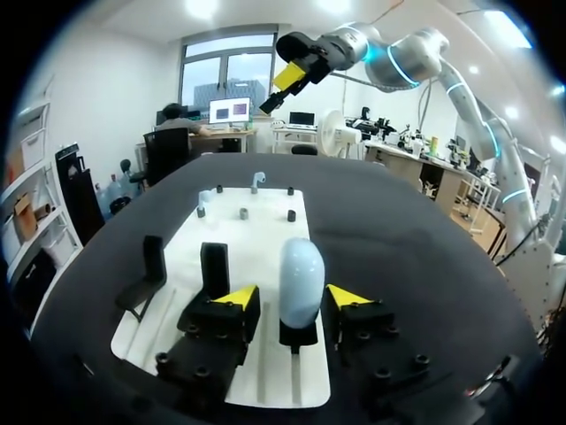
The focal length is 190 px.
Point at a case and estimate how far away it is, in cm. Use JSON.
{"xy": [301, 265], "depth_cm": 8.5}
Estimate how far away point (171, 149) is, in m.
1.300
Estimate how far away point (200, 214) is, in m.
0.225
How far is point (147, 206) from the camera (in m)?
0.254
